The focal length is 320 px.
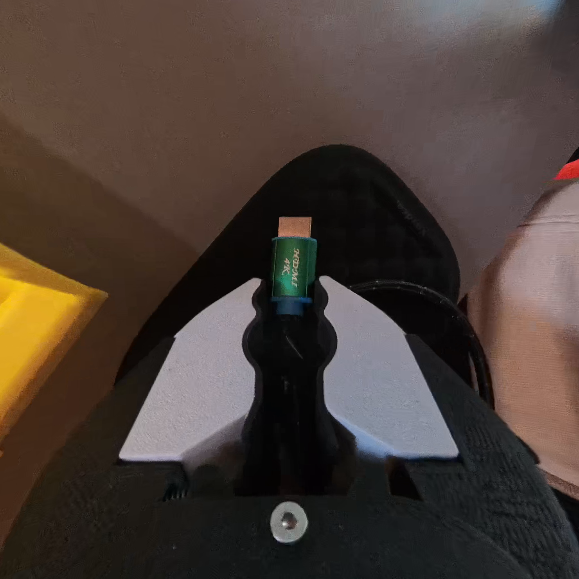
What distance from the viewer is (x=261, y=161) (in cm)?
15.8

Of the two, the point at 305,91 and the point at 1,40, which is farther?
the point at 305,91

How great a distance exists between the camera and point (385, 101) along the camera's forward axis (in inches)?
7.11

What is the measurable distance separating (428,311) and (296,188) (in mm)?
94

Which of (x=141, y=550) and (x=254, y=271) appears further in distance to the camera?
(x=254, y=271)

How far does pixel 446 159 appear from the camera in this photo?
19.5 cm

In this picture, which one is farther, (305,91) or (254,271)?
(305,91)

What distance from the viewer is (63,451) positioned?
0.206ft

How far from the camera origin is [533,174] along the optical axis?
218 mm

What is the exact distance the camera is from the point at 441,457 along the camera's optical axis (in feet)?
0.198

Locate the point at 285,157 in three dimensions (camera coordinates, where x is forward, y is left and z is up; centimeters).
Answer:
(16.2, 0.2, 6.6)

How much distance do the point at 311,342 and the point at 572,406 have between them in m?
0.182

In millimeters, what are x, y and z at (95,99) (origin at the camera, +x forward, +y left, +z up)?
(136, 80, 78)

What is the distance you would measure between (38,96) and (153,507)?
0.157 meters

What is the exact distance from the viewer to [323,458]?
14.7 centimetres

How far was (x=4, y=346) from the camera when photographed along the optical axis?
3.31 inches

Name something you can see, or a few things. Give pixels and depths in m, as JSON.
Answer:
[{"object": "black padded case", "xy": [363, 198], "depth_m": 0.154}, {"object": "green HDMI plug", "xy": [292, 269], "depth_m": 0.129}]

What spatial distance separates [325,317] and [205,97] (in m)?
0.119
